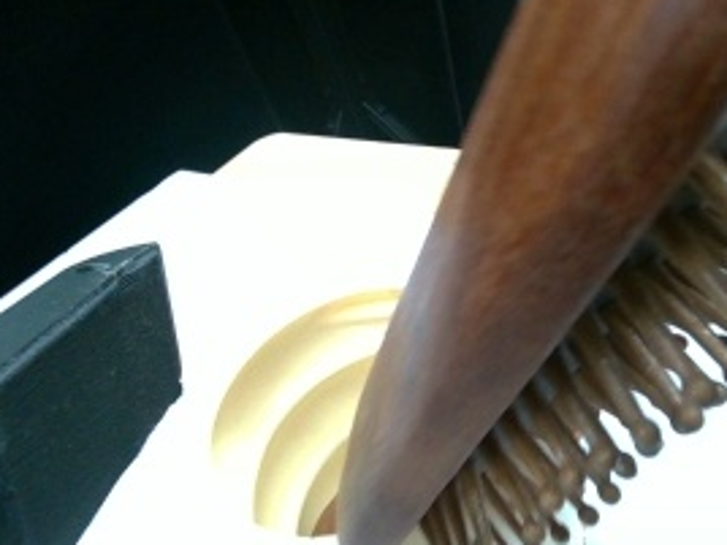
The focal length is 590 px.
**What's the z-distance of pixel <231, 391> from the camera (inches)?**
6.7

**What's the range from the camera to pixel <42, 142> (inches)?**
43.9

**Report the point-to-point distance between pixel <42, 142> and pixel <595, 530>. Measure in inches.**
46.0

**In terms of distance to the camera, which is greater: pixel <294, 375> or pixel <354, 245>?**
pixel <354, 245>

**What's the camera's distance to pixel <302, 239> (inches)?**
16.0

